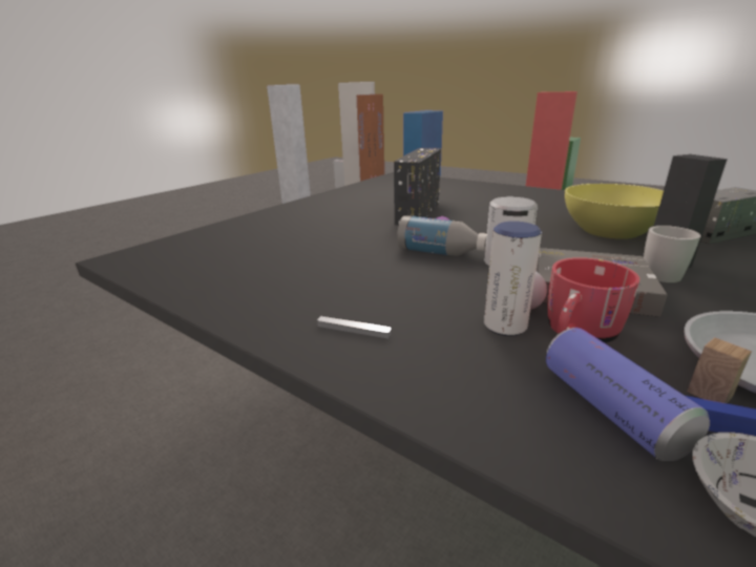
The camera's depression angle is 25 degrees.
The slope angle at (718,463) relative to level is 52 degrees.
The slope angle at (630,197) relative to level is 69 degrees.
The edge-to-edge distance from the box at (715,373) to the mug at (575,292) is 8.5 cm.
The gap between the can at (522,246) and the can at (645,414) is 6.8 cm.
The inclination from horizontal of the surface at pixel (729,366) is 90 degrees.
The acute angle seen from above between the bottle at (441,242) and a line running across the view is 26 degrees.
